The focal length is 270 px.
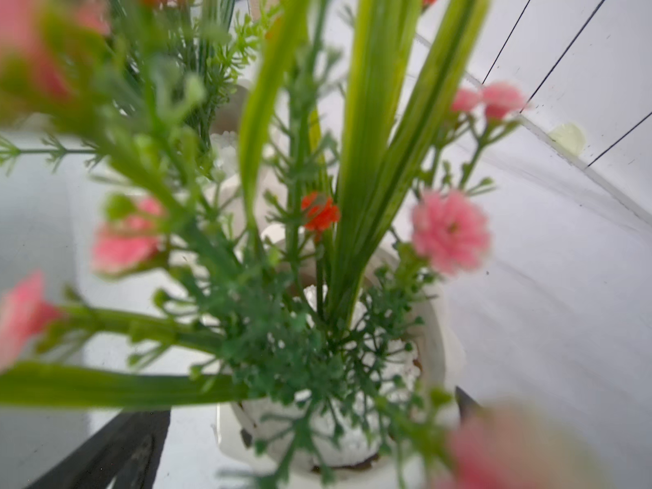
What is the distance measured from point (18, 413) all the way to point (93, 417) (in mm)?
40

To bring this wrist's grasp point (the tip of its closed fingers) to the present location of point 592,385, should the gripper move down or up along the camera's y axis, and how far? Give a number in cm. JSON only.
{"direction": "down", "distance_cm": 2.3}

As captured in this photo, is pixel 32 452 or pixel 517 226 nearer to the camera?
pixel 32 452

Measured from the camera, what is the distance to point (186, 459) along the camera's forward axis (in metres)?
0.130

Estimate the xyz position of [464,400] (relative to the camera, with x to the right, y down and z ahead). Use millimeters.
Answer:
(43, 46, 89)

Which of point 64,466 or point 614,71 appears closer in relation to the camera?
point 64,466

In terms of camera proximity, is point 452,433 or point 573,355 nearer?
point 452,433

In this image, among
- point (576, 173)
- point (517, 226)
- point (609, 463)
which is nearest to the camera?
point (609, 463)

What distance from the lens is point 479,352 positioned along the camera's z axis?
0.169 meters

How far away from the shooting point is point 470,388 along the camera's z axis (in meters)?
0.159

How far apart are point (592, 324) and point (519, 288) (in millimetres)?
43

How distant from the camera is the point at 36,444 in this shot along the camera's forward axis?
0.411 feet

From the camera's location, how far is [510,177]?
24.0 centimetres

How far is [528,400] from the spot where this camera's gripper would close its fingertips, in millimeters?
137

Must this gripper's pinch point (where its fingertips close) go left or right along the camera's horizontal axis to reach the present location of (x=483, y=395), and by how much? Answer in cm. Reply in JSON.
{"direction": "right", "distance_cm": 9.3}

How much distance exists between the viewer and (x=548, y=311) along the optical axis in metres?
0.186

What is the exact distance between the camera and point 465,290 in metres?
0.188

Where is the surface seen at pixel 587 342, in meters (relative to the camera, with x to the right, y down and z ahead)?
(0.156, 0.055, 0.179)

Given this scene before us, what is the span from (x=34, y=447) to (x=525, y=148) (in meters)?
0.389

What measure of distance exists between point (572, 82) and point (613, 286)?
6.50 inches

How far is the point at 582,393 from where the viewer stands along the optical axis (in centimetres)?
16.5

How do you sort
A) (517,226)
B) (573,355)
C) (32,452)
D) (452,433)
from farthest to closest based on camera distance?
1. (517,226)
2. (573,355)
3. (32,452)
4. (452,433)

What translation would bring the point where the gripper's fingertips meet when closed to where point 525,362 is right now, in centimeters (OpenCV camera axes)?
(12.3, 1.3, 7.4)

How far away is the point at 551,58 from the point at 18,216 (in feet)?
1.482

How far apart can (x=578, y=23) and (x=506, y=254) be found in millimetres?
190

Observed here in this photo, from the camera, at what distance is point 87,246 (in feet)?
0.578

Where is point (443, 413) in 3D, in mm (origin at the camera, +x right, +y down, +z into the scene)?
(39, 53, 96)
